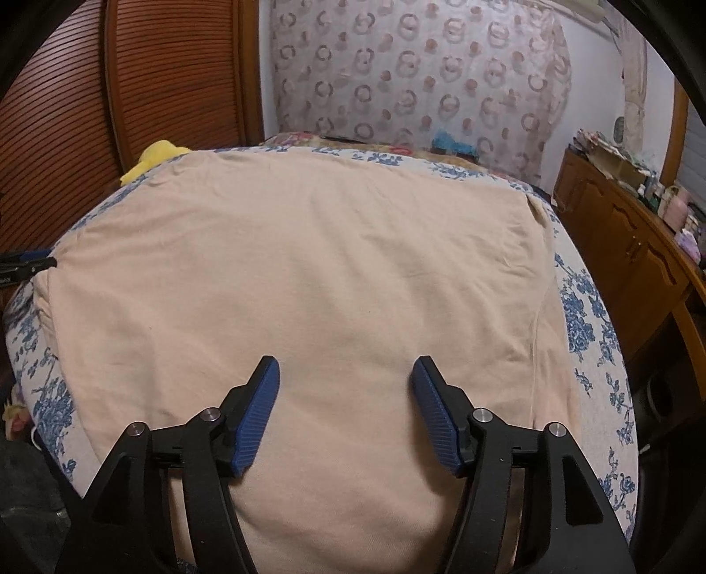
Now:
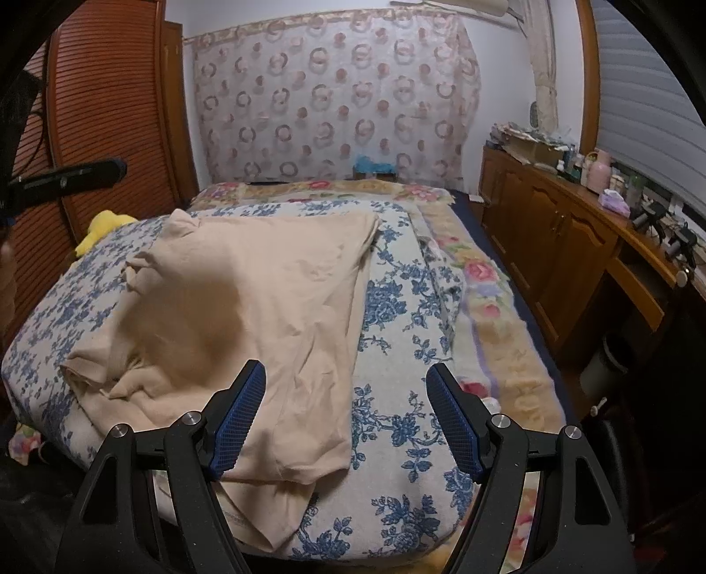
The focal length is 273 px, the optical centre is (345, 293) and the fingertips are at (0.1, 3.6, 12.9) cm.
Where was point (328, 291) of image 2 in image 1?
[539, 296]
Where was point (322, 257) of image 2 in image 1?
[499, 239]
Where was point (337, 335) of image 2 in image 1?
[569, 371]
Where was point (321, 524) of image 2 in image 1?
out of view
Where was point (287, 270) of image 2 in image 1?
[460, 246]
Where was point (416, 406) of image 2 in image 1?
[613, 466]
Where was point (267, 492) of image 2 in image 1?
out of view
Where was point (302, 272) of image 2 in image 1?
[481, 254]
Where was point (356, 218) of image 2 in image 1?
[516, 196]
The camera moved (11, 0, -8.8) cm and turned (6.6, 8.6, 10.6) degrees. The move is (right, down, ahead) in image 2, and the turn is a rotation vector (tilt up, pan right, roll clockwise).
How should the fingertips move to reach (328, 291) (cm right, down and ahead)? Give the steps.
In image 1: (539, 296)
Lens distortion: too large to triangulate
Depth by eye: about 24.1 cm
Right of the camera = (x - centre x) * depth / focal length = (328 - 345) * 24.1 / 273 = -1.5 cm
Down from the camera = (y - centre y) * depth / focal length = (291 - 293) * 24.1 / 273 = -0.2 cm
Offset = (right, down, depth) - fingertips = (-1.5, -0.2, 24.1) - (0.1, 3.6, 12.9) = (-1.6, -3.8, 11.2) cm
If I closed now, would that point be between the fingertips? no
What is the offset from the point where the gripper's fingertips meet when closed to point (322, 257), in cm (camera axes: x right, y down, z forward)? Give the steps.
In image 1: (499, 239)
Lens distortion: too large to triangulate
Depth by eye: about 29.6 cm
Right of the camera = (x - centre x) * depth / focal length = (322 - 345) * 29.6 / 273 = -2.5 cm
Down from the camera = (y - centre y) * depth / focal length = (257 - 293) * 29.6 / 273 = -3.9 cm
Offset = (right, down, depth) - fingertips = (-2.5, -3.9, 29.6) - (0.1, 3.6, 12.9) = (-2.6, -7.5, 16.7) cm
If I closed now, would that point be between the fingertips? no
